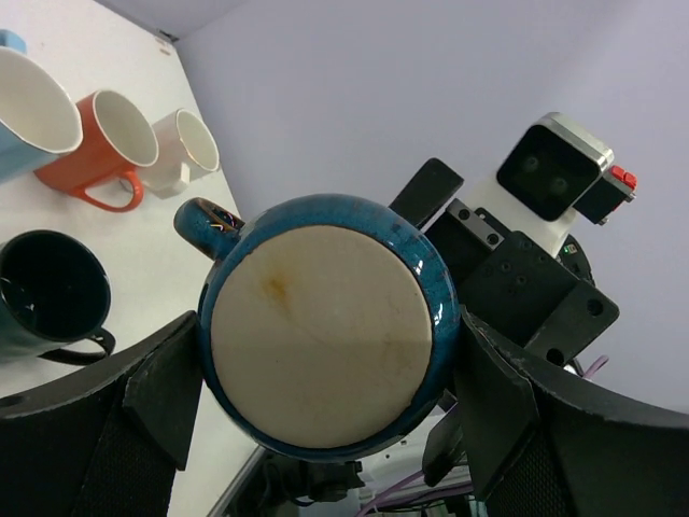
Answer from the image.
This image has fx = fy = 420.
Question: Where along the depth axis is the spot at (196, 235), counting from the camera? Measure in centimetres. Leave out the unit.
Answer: 13.9

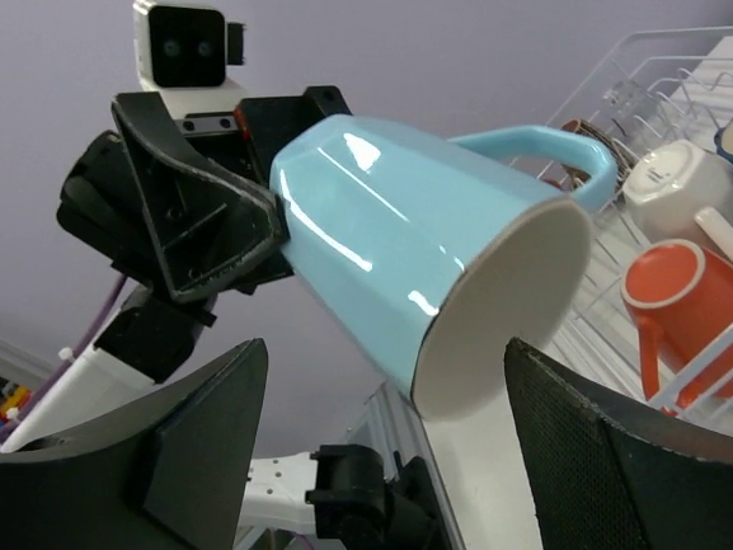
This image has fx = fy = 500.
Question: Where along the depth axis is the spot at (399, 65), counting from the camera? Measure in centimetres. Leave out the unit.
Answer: 62.6

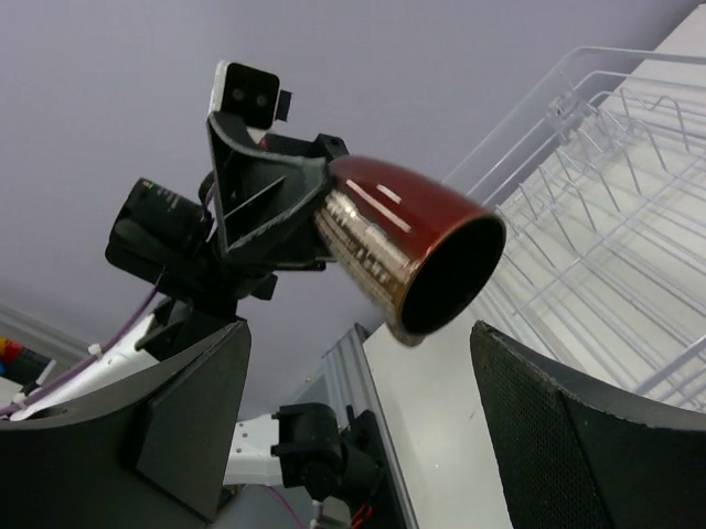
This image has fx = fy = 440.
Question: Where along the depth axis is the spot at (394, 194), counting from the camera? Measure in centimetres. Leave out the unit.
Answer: 18.2

